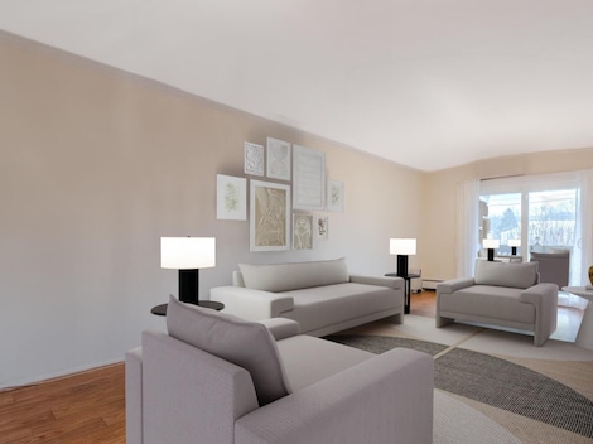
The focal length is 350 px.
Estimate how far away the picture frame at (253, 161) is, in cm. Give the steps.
Endpoints: (253, 143), (253, 176)
Actual size ≈ 36.3 cm
Apparent size = 176 − 143 = 33 px
Distance = focal length × actual size ÷ apparent size = 350 × 36.3 ÷ 33 = 385.0 cm
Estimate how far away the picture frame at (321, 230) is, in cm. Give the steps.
Endpoints: (321, 215), (321, 241)
Actual size ≈ 35.1 cm
Apparent size = 241 − 215 = 26 px
Distance = focal length × actual size ÷ apparent size = 350 × 35.1 ÷ 26 = 472.5 cm
